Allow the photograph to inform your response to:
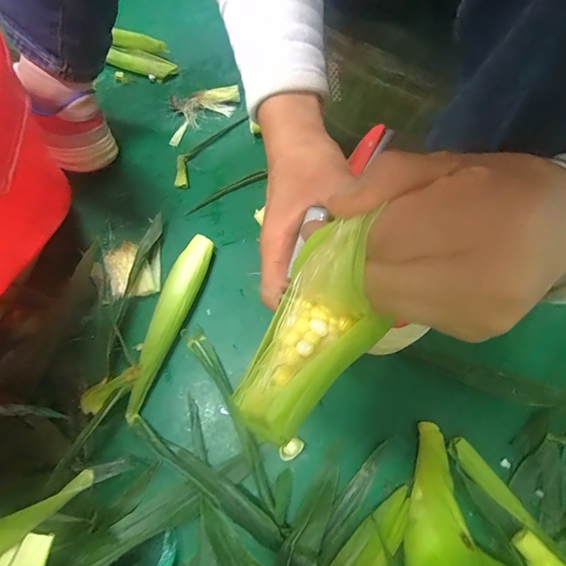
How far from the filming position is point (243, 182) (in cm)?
48.6

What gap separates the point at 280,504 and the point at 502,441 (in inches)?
9.20

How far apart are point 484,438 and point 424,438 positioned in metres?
0.070

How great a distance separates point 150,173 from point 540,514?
59.4cm

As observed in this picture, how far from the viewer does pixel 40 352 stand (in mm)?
392

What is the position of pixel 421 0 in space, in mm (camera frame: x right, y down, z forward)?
(126, -257, 325)

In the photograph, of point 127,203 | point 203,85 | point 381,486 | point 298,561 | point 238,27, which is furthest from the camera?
point 203,85

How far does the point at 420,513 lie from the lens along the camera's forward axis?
11.93 inches

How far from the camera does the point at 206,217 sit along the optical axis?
46.9 centimetres

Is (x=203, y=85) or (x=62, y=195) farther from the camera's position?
(x=203, y=85)

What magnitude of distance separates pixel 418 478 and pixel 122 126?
59.3 cm

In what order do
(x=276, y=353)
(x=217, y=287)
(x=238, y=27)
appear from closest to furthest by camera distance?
(x=276, y=353) < (x=238, y=27) < (x=217, y=287)

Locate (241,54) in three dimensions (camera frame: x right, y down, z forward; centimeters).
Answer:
(-2.9, -15.8, 24.9)

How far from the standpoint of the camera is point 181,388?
1.289ft

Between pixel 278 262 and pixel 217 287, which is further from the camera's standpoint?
pixel 217 287

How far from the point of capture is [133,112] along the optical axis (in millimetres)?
549

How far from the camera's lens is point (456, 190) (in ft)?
0.394

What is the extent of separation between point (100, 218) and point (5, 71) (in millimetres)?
232

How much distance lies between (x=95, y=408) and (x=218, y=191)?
0.297m

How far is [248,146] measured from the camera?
0.522m

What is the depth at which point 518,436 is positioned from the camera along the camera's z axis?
36.6 centimetres

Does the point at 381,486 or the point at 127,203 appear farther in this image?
the point at 127,203

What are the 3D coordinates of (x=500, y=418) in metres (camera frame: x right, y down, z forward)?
(0.226, 0.141, 0.372)
